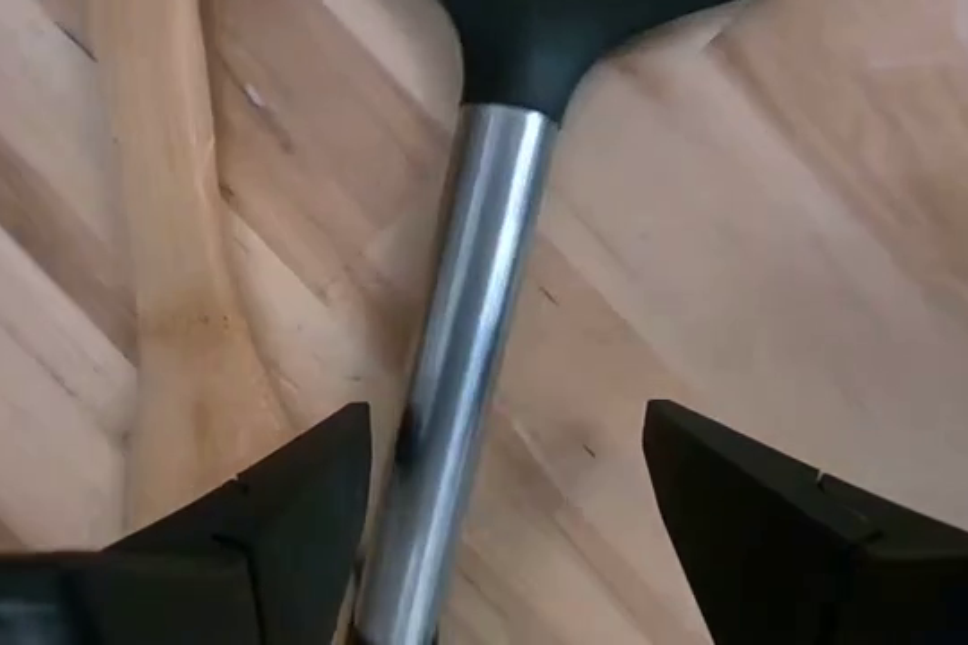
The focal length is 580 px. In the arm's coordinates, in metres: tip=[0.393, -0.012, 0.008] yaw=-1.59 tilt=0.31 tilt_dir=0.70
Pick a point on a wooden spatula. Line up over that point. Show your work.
Wooden spatula: at (210, 421)
Where the gripper would land: (527, 398)
Gap right in the picture ~ -0.068 m
Gap up in the picture ~ -0.005 m
Picture right, in the arm's axes = (cos(yaw), sin(yaw)) = (cos(-1.59), sin(-1.59)) = (-0.019, -1.000)
Picture up, in the arm's axes = (-sin(yaw), cos(yaw)) = (1.000, -0.019)
Move = gap right * picture right + gap up * picture up = -0.068 * (-0.019, -1.000) + (-0.005) * (1.000, -0.019) = (-0.004, 0.068) m
New position = tip + move = (0.393, -0.012) + (-0.004, 0.068) = (0.389, 0.056) m
Length of the move = sqrt((-0.004)**2 + 0.068**2) = 0.068 m
Lined up before moving (within 0.02 m)? 0.068 >= 0.02, so no
